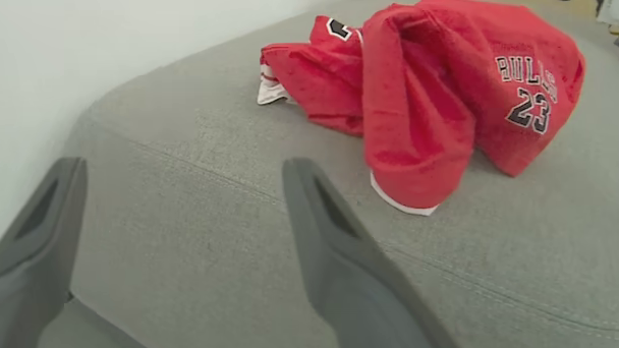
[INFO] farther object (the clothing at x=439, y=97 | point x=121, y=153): point x=121, y=153
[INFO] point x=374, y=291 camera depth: 9 centimeters
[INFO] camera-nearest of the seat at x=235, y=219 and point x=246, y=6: the seat at x=235, y=219
